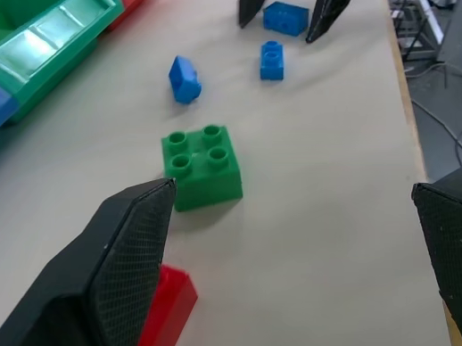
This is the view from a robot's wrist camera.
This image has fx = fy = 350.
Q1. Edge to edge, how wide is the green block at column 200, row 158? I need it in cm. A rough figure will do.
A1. 3 centimeters

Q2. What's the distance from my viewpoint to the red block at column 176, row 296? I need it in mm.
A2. 118 millimeters

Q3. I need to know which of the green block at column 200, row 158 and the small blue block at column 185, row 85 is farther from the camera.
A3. the small blue block

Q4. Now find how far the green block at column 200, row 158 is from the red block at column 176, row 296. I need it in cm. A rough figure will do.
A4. 7 centimeters

